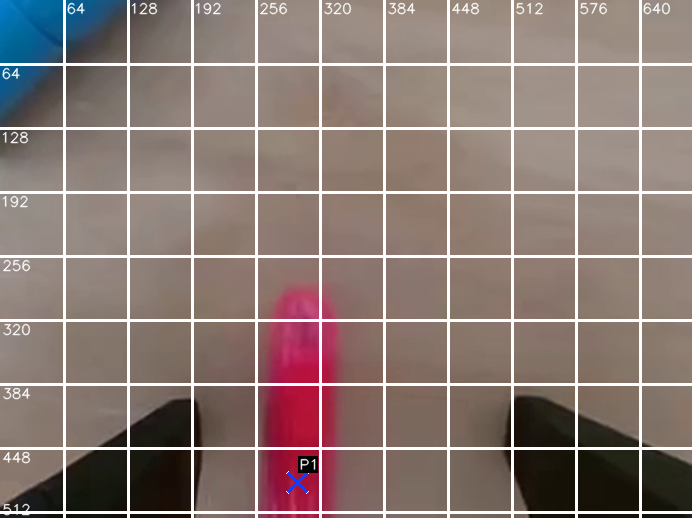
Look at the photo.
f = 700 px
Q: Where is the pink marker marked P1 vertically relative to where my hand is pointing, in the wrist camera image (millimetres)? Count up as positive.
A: -5
